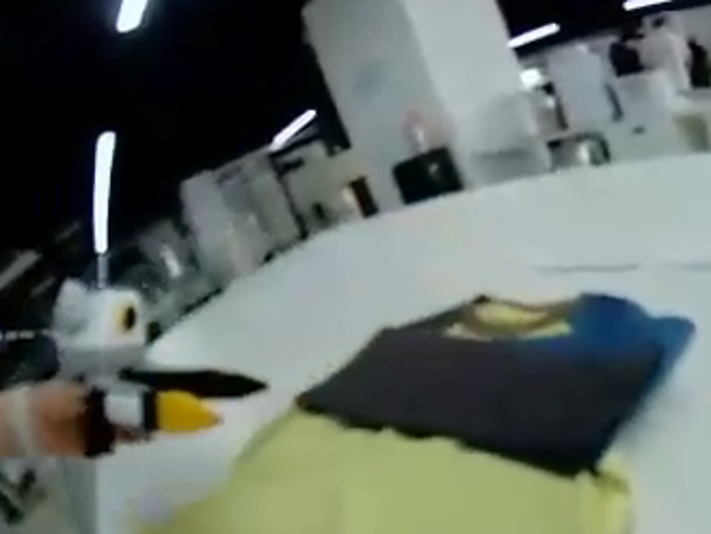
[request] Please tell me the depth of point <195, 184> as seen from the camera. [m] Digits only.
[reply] 6.315
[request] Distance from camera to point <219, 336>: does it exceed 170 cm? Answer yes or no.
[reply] No.
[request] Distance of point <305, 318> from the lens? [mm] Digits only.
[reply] 770
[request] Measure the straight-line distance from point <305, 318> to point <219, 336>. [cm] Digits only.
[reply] 37.5
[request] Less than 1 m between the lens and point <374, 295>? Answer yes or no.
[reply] Yes.
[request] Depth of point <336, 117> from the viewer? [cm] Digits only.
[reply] 360.1
